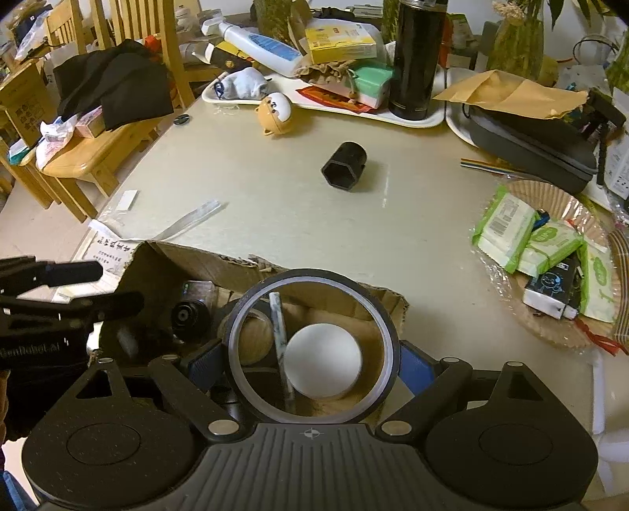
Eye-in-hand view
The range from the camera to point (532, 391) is 6.1 centimetres.
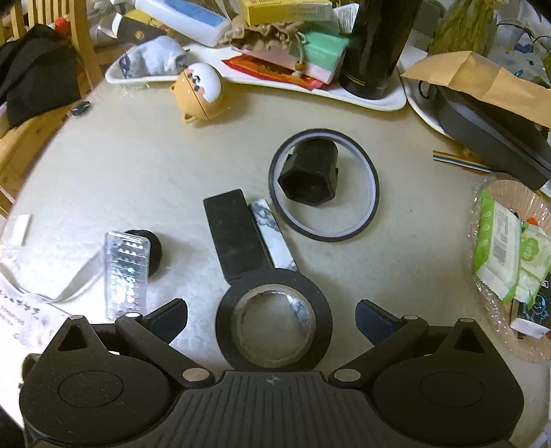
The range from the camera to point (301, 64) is 24.3 centimetres.
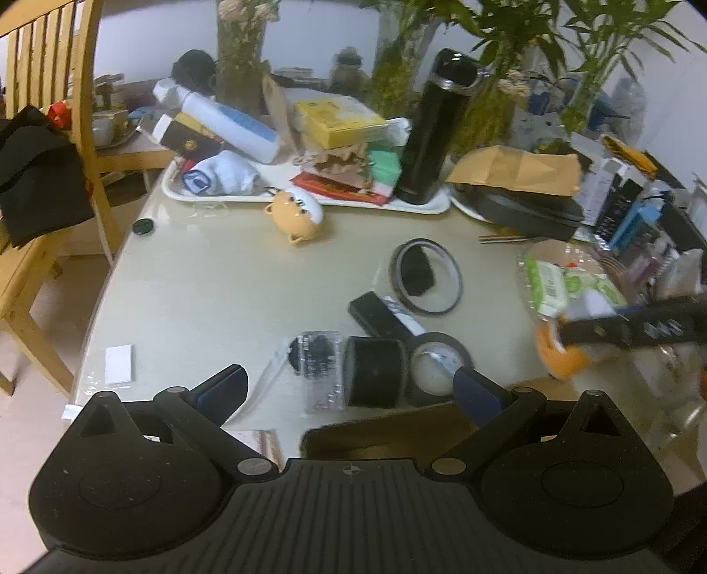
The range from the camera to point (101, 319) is 26.1 centimetres.
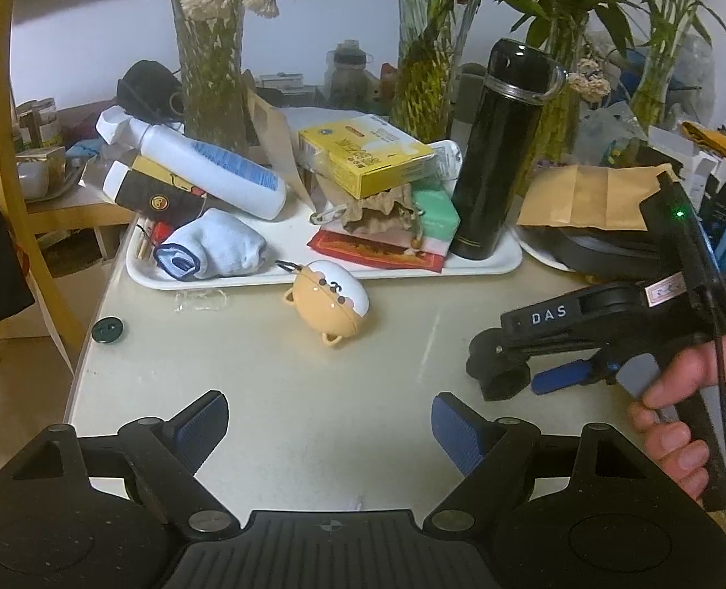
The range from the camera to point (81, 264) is 68.6 centimetres.
